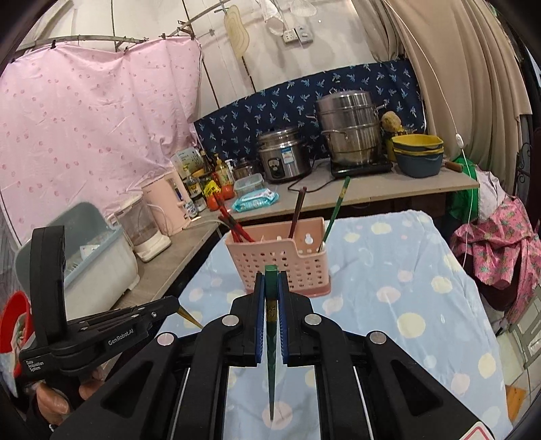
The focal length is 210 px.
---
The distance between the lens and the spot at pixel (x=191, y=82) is 1090 mm.
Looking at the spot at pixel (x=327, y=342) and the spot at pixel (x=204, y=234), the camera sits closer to the spot at pixel (x=327, y=342).
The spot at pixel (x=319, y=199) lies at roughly 760 mm from the camera.
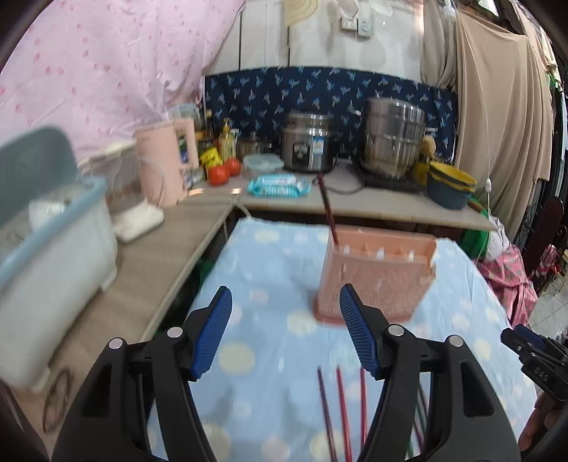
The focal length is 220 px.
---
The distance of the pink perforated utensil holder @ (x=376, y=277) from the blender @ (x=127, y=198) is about 550 mm.
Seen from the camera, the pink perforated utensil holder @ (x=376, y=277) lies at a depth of 271 mm.
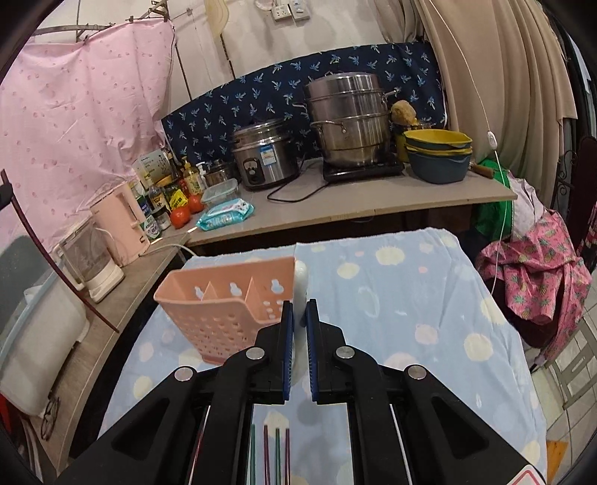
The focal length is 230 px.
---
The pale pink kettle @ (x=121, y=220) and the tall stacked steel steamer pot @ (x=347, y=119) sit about 784 mm from each other.
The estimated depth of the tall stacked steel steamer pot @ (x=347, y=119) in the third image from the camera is 624 mm.
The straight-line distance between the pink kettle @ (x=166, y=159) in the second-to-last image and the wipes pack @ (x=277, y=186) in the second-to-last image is 357 mm.
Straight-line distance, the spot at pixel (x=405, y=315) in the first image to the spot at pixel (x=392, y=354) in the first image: 325 mm.
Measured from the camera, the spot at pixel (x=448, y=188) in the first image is 551 mm away.
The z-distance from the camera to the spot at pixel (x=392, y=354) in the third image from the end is 53 mm.
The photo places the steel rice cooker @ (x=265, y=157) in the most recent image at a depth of 811 mm.
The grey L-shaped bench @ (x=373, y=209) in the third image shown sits 568 mm from the camera.
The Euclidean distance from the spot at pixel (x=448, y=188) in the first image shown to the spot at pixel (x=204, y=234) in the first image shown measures 915 mm.
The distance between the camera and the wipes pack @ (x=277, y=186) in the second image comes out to 699 mm.
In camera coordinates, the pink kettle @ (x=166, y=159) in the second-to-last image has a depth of 526 mm.
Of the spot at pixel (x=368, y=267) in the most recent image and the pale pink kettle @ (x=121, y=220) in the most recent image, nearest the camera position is the spot at pixel (x=368, y=267) in the most recent image.
